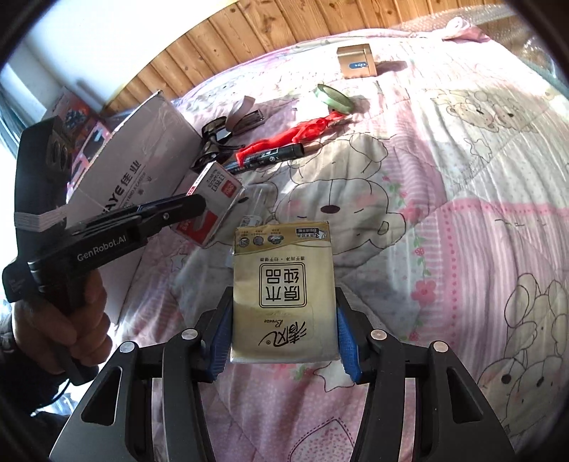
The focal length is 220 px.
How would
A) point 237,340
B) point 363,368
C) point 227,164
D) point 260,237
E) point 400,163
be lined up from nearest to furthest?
point 363,368 → point 237,340 → point 260,237 → point 400,163 → point 227,164

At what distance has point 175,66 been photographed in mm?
490

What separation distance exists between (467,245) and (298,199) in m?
0.136

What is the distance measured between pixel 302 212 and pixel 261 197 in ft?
0.157

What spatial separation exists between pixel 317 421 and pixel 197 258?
170mm

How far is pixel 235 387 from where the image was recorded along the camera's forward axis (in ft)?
0.410

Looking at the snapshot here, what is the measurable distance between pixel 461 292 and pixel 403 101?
211 millimetres

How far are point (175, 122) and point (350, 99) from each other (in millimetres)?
241

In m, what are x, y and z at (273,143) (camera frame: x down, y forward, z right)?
(-0.094, 0.210, -0.009)

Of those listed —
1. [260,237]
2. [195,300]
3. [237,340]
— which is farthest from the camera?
[195,300]

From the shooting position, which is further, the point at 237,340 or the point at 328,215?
the point at 328,215

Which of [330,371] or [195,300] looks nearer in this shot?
[330,371]

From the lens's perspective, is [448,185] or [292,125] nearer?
[448,185]

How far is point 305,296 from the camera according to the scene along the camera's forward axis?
10.1 centimetres

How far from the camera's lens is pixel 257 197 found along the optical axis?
0.204m

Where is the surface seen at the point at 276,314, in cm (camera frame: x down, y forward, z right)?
(3.7, 9.9, -0.2)

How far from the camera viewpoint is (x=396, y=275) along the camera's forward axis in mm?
121

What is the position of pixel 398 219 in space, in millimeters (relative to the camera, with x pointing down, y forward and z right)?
(-11, 137, 81)

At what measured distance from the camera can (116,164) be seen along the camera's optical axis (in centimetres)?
19.9

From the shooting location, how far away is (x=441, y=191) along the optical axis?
0.129 meters

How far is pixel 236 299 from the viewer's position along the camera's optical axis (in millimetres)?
104

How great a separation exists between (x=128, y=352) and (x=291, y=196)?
6.34 inches

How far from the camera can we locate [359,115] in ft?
0.666
